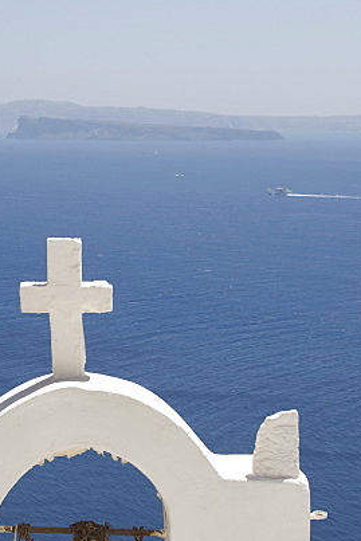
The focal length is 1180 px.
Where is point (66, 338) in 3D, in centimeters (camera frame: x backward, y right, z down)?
(-534, -52, 31)

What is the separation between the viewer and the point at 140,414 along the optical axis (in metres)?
5.24

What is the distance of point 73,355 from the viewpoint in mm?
5345

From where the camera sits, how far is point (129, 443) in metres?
5.25

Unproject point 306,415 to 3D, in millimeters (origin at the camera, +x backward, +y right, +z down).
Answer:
(-46793, 4906, 5709)

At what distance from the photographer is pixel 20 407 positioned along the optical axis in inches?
203

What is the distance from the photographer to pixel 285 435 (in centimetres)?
530

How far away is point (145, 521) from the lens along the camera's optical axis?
3379cm

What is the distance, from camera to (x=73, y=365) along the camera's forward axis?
5368 mm

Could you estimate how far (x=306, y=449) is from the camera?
140 ft

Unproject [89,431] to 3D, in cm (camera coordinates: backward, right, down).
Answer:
(-524, -41, 72)

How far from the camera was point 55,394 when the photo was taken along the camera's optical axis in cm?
520
